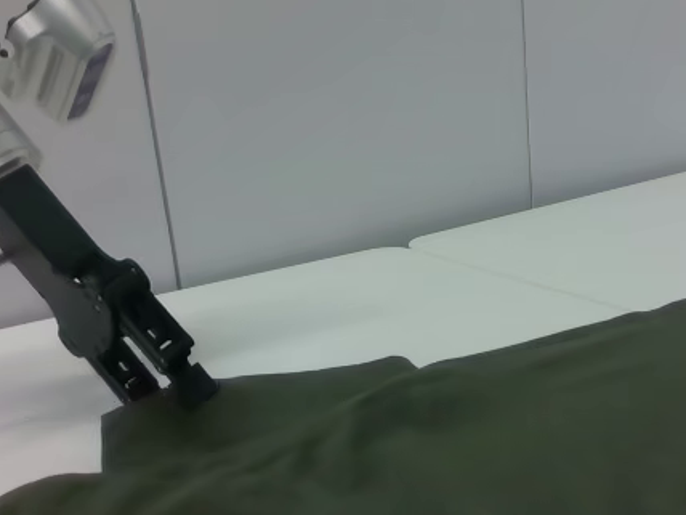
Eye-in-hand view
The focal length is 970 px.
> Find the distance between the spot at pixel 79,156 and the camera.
30.8 inches
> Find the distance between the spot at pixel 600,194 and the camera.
40.3 inches
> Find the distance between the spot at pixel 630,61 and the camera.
40.8 inches
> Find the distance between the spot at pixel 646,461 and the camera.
16.8 inches
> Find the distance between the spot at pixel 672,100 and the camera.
42.4 inches
